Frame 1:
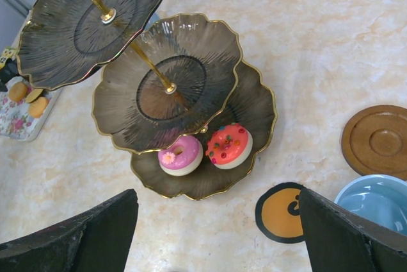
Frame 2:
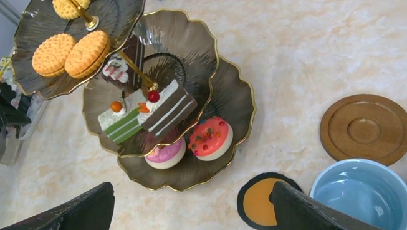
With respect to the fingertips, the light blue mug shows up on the right side of the frame.
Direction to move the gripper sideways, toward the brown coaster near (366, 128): right.
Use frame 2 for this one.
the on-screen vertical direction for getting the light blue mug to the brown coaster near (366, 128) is up
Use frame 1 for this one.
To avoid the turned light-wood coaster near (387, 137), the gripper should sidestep left.
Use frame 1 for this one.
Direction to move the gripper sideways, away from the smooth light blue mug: left.
